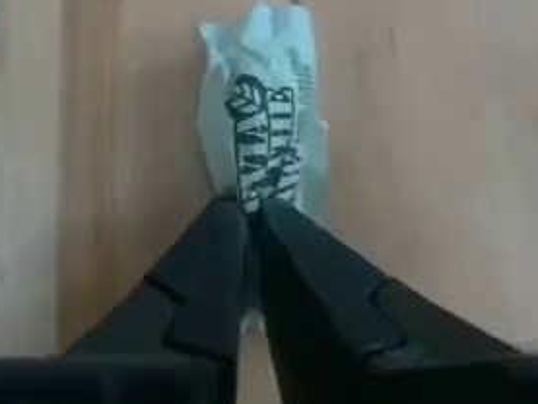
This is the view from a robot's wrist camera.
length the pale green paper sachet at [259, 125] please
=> 0.036 m or so.
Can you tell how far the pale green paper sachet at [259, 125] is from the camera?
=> Roughly 0.108 m from the viewpoint.
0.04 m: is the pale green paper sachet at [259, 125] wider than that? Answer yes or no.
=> no
